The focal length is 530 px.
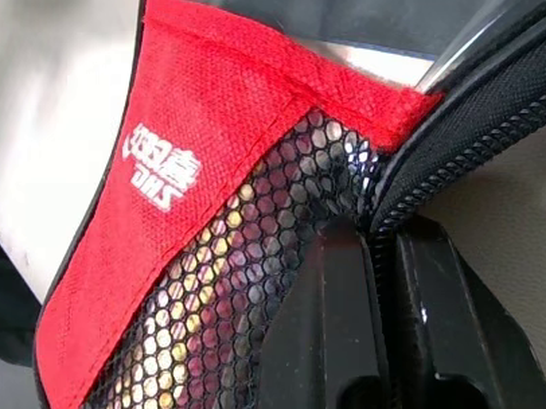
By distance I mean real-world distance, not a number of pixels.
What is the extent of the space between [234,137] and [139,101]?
44 millimetres

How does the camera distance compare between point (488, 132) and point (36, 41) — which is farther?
point (36, 41)

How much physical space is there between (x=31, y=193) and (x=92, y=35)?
0.08m

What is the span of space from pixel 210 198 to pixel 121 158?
0.146 feet

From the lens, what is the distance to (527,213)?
0.09 m

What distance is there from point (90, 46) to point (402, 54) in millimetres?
179

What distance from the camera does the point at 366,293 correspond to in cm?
6.9

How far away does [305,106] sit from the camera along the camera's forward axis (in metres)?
0.10

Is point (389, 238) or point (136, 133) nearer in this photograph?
point (389, 238)

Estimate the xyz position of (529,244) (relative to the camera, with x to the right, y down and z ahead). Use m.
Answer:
(0.047, 0.007, 0.093)

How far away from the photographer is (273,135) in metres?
0.10

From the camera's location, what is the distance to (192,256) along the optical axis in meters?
0.11

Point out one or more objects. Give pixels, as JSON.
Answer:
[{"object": "mesh pocket", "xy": [280, 224]}]

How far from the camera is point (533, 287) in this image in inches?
3.62

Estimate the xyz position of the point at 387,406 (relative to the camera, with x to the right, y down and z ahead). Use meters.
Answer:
(0.014, 0.025, 0.064)

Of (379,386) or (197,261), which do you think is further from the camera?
(197,261)

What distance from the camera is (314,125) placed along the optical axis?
3.87 inches

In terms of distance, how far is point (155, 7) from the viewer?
14.5 centimetres
